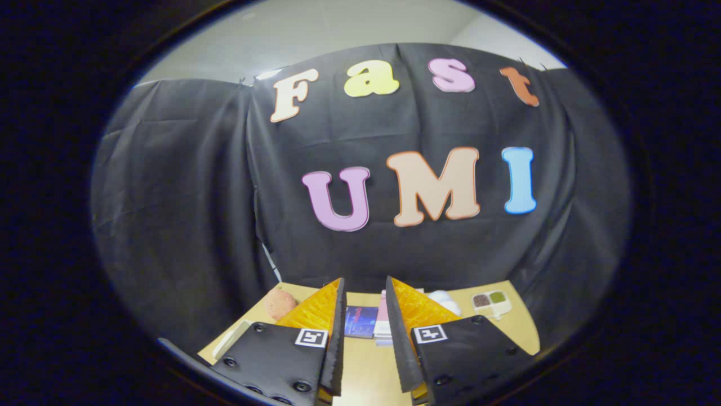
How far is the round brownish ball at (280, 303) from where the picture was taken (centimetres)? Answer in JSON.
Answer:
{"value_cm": 58.7}
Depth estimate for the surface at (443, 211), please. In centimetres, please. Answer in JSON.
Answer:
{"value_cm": 68.7}
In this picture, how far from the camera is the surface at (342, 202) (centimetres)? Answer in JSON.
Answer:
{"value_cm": 80.1}
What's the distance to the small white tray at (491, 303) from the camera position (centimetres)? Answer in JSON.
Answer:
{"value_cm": 50.4}
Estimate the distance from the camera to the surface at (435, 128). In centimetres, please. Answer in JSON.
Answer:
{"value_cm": 62.9}
